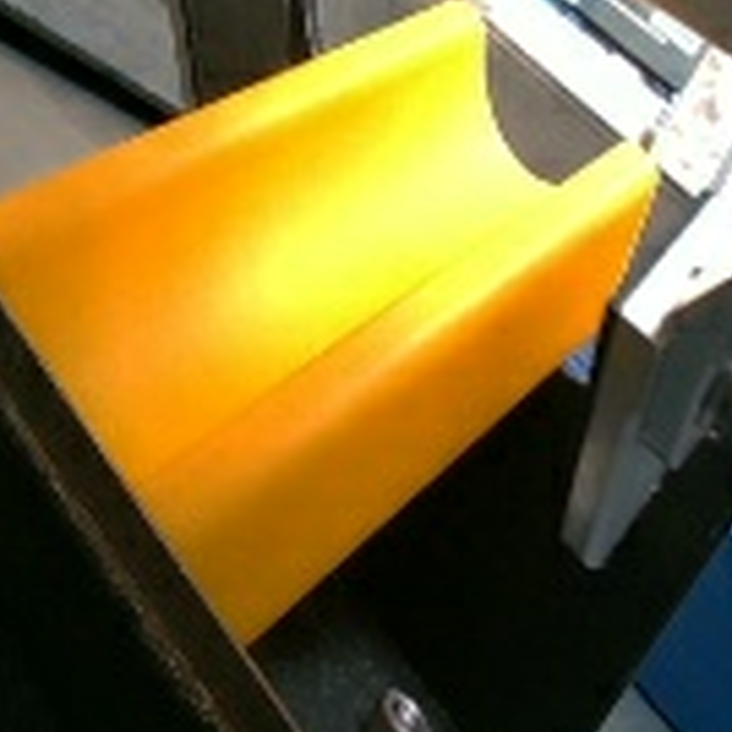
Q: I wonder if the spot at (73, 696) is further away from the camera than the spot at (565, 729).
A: No
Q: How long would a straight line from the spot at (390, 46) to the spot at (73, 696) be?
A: 9.5 centimetres
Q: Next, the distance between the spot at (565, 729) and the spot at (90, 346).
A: 9.5 centimetres
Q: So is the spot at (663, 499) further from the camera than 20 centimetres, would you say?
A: No
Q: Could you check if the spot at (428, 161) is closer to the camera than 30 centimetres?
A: Yes
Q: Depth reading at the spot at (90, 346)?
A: 11.1 centimetres
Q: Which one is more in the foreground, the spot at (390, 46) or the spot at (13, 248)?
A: The spot at (13, 248)
